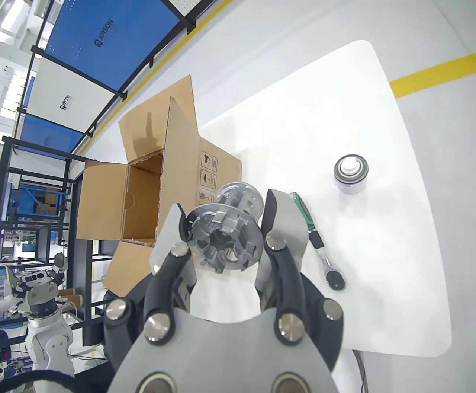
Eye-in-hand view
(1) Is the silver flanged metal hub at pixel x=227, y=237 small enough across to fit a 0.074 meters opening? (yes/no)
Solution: Yes
